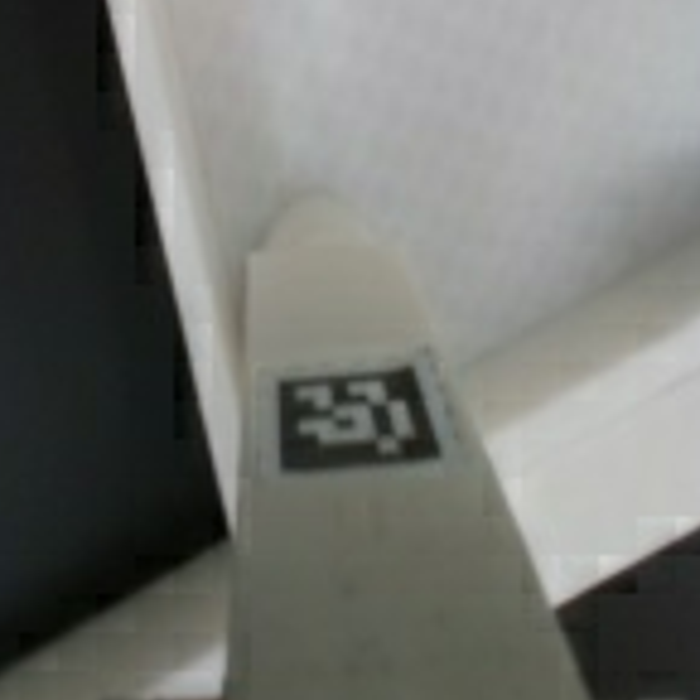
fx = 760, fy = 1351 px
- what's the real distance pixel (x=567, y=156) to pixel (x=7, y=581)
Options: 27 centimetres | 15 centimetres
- 15 centimetres
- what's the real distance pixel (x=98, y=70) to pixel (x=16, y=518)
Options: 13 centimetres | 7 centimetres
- 7 centimetres
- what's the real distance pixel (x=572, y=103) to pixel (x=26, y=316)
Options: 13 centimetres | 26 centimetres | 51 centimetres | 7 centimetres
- 13 centimetres
